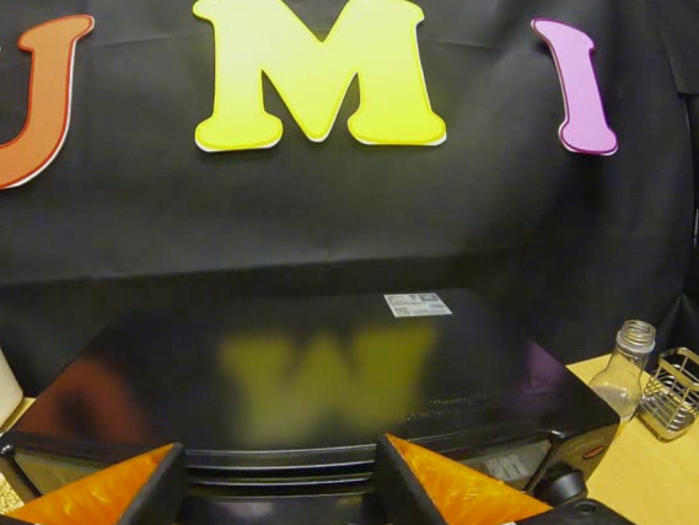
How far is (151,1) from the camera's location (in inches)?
15.10

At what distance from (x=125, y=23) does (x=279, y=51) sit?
0.743 feet

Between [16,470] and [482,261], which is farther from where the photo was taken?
[482,261]

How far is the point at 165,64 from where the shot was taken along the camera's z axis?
41.3 cm

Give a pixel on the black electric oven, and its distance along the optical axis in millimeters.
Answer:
(302,376), 197 millimeters

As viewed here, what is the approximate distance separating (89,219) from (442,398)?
1.541ft

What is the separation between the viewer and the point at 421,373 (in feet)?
0.661

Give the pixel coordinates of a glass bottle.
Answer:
[624, 370]

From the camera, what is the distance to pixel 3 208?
37.5 cm

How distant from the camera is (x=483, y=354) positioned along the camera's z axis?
0.721ft

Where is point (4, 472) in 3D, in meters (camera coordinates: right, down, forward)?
(-0.169, 0.120, 0.110)

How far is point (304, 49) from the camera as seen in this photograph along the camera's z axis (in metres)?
0.455

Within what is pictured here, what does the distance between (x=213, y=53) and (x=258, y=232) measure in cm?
28.5

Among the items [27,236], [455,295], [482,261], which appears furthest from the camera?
[482,261]

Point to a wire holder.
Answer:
(677, 389)

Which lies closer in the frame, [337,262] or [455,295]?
[455,295]

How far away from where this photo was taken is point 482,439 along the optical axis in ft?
0.482

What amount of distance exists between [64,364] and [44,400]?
37.7cm

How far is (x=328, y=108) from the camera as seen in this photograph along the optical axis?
47.6cm

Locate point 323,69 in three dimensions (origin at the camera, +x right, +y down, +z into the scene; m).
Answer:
(-0.024, -0.293, 0.466)
